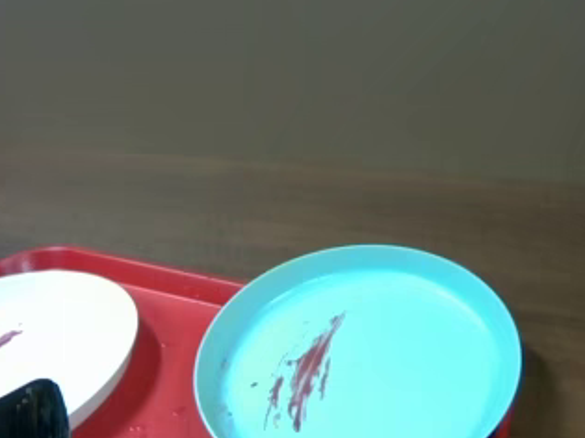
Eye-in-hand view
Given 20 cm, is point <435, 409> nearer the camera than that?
no
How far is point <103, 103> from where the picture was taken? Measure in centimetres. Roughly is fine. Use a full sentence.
Point <103, 103> sits 75 cm from the camera.
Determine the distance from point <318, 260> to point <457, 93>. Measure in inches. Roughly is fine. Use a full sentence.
The distance of point <318, 260> from point <457, 93> is about 10 in.
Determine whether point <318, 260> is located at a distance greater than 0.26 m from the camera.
yes
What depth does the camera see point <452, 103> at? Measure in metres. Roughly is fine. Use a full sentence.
In camera coordinates, point <452, 103> has a depth of 0.58 m.
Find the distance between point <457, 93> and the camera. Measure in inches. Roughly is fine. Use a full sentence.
The camera sees point <457, 93> at a depth of 23 in.
